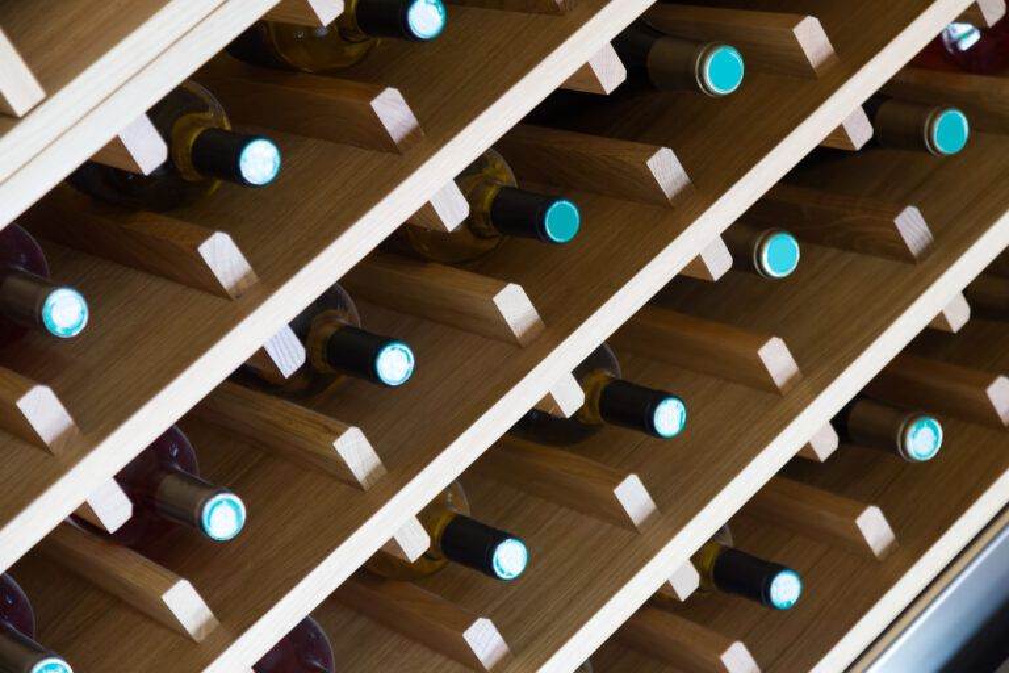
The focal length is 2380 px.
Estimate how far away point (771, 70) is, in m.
1.834
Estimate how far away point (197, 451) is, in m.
1.825
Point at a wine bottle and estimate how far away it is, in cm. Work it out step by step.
Position in the image: (187, 158)
Edge pixels: (76, 187), (271, 139)
Size in the image = sqrt((271 - 76)^2 + (187 - 139)^2) = 201 px
Real size ≈ 14.5 cm
Depth = focal length * real size / size in the image = 2380 * 14.5 / 201 = 171.7 cm
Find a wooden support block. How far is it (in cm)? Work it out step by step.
Position in the image: (145, 243)
Edge pixels: (32, 209), (255, 278)
Size in the image = sqrt((255 - 32)^2 + (278 - 209)^2) = 233 px
Real size ≈ 16.3 cm
Depth = focal length * real size / size in the image = 2380 * 16.3 / 233 = 166.5 cm
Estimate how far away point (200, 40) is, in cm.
152.0
